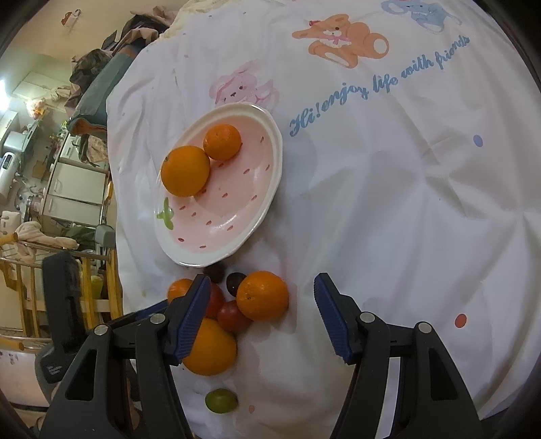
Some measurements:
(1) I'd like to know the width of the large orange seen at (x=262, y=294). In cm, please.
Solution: 4.1
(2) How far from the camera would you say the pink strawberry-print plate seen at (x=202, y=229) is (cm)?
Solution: 23.7
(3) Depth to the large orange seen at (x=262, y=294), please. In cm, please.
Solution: 14.9
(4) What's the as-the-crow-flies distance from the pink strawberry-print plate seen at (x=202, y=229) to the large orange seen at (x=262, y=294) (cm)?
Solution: 12.2
